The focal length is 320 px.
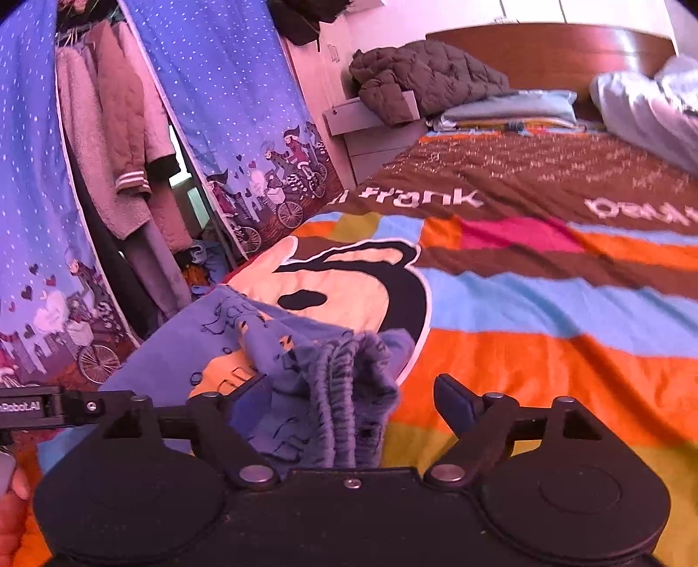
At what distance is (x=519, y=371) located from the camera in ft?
0.62

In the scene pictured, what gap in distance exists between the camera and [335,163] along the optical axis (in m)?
1.35

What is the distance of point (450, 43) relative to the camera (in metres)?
1.26

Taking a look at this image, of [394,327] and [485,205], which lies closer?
[394,327]

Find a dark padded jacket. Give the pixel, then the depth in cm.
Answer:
(423, 80), 108.1 cm

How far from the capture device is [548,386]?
17.1 cm

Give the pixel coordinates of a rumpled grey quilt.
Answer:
[645, 109]

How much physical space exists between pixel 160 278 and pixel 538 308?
2.831ft

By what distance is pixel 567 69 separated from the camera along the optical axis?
104.2cm

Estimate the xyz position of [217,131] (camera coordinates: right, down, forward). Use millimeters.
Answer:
(-374, -466, 756)

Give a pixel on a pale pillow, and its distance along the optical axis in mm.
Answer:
(510,107), 1071 mm

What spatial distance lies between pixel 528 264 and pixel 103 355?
750 millimetres

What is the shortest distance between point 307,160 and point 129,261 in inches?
26.20

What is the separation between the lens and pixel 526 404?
0.17 meters

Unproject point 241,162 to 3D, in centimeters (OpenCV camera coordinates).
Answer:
(-31.8, -39.6, 83.2)

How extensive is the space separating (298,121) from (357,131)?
1.456 feet

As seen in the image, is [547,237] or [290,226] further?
[290,226]

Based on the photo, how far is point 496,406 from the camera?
86 mm

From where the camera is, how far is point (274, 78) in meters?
0.91

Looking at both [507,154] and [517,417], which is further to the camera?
[507,154]
